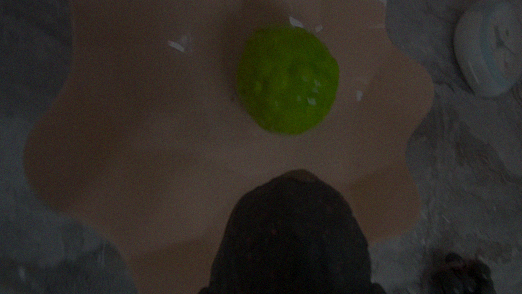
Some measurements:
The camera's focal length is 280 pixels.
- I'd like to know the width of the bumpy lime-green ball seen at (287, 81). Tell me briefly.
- My estimate is 7 centimetres.
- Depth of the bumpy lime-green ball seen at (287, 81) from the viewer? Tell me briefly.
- It's about 16 centimetres away.
